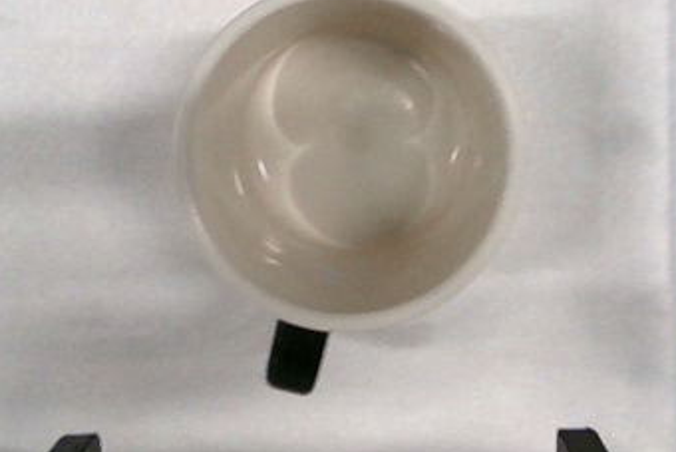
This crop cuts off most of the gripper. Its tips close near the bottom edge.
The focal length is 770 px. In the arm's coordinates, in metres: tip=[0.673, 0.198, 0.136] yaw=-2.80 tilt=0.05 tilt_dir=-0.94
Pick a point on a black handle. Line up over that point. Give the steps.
Black handle: pixel (295, 357)
Where the gripper would land: (355, 296)
Error right in the picture ≈ -0.021 m
Error up in the picture ≈ -0.016 m
Picture right, in the arm's axes = (cos(yaw), sin(yaw)) = (cos(-2.80), sin(-2.80)) = (-0.942, -0.335)
Picture up, in the arm's axes = (-sin(yaw), cos(yaw)) = (0.335, -0.942)
Move = error right * picture right + error up * picture up = -0.021 * (-0.942, -0.335) + (-0.016) * (0.335, -0.942) = (0.014, 0.022) m
Goal = tip + move = (0.673, 0.198) + (0.014, 0.022) = (0.687, 0.220) m
Length of the move = sqrt(0.014^2 + 0.022^2) = 0.026 m
Lined up already (within 0.02 m)? 0.026 >= 0.02, so no
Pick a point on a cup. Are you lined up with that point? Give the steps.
Cup: pixel (344, 140)
Where the gripper would land: (355, 296)
Error right in the picture ≈ -0.003 m
Error up in the picture ≈ 0.060 m
Picture right, in the arm's axes = (cos(yaw), sin(yaw)) = (cos(-2.80), sin(-2.80)) = (-0.942, -0.335)
Picture up, in the arm's axes = (-sin(yaw), cos(yaw)) = (0.335, -0.942)
Move = error right * picture right + error up * picture up = -0.003 * (-0.942, -0.335) + 0.060 * (0.335, -0.942) = (0.023, -0.056) m
Goal = tip + move = (0.673, 0.198) + (0.023, -0.056) = (0.696, 0.142) m
Length of the move = sqrt(0.023^2 + (-0.056)^2) = 0.061 m
Lined up (within 0.02 m)? 0.061 >= 0.02, so no
